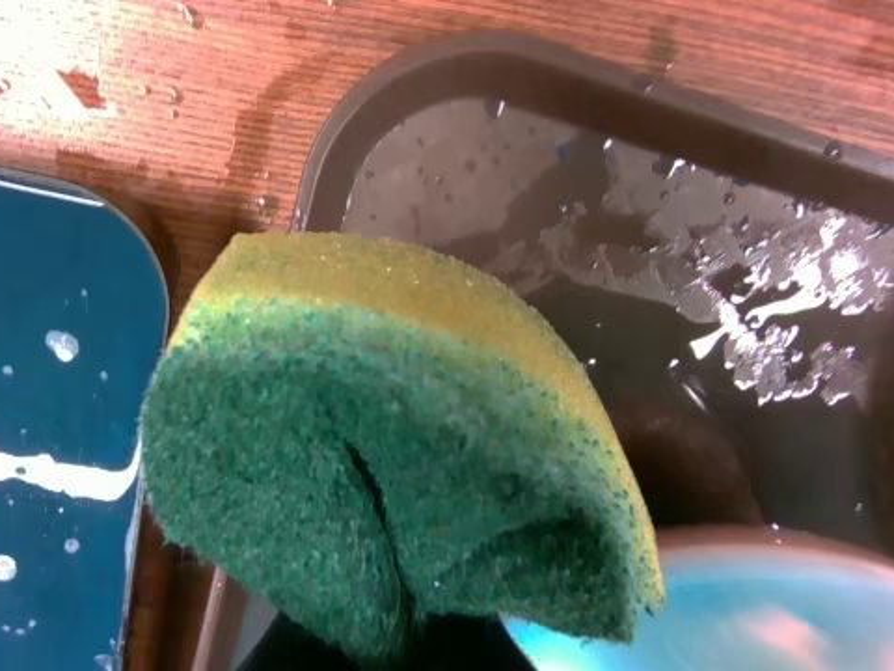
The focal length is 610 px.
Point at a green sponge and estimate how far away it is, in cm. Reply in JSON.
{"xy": [384, 465], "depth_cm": 6.0}
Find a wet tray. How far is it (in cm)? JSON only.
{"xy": [745, 261], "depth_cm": 18.2}
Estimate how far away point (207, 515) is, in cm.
6.3
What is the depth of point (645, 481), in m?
0.205
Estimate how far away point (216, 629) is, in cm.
19.3
